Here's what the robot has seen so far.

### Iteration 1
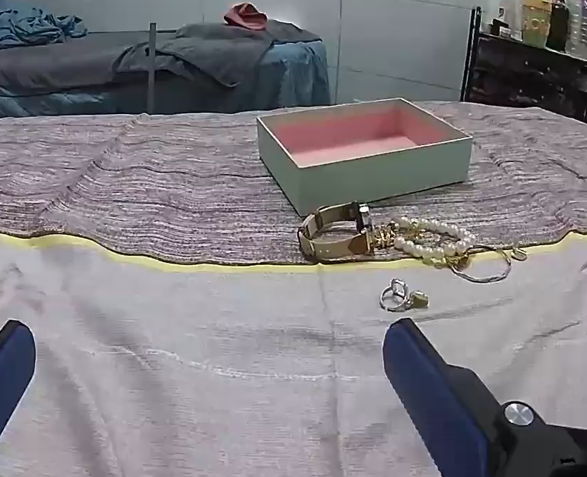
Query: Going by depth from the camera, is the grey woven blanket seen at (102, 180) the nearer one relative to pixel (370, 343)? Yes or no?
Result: no

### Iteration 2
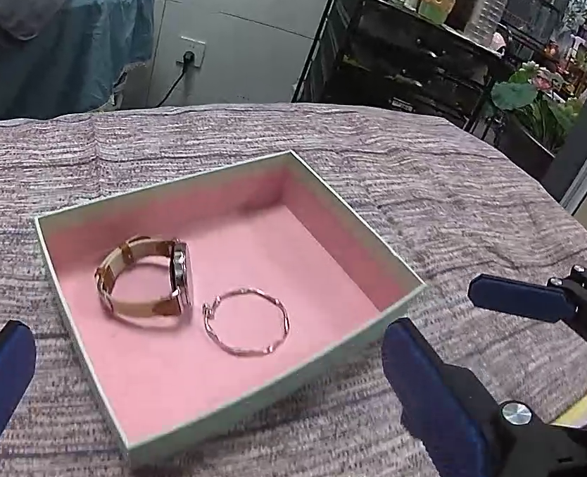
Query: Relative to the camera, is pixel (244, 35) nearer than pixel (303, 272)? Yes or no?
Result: no

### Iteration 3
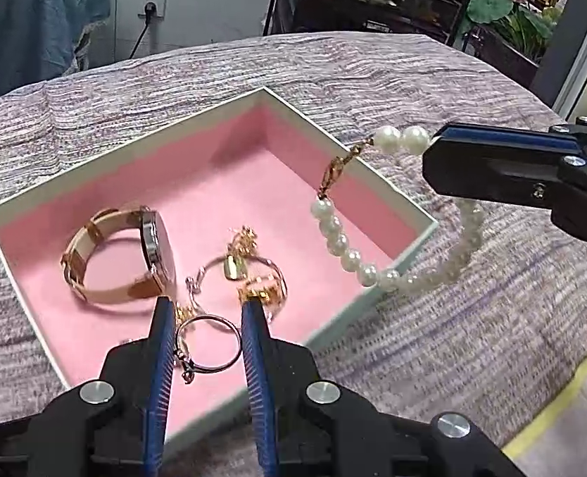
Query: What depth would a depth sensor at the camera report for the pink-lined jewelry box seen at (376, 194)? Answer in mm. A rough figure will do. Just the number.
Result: 255
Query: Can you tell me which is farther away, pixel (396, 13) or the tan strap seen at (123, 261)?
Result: pixel (396, 13)
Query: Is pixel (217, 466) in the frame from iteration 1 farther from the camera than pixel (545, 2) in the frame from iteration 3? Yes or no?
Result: no
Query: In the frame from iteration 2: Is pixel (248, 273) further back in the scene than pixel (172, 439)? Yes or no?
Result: yes
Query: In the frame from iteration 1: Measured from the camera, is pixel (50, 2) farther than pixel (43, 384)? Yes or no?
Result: yes
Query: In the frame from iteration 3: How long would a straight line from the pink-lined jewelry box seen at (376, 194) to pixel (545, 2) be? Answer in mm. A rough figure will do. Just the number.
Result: 4478
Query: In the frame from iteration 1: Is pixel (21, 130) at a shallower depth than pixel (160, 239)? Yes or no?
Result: no
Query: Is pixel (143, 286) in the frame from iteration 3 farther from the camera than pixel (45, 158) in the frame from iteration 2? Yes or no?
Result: no
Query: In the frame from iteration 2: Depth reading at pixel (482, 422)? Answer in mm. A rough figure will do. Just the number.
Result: 76
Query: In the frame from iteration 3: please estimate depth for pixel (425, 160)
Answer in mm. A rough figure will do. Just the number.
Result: 129
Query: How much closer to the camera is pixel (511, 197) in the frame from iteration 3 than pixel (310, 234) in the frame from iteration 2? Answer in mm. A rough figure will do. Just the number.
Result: 224
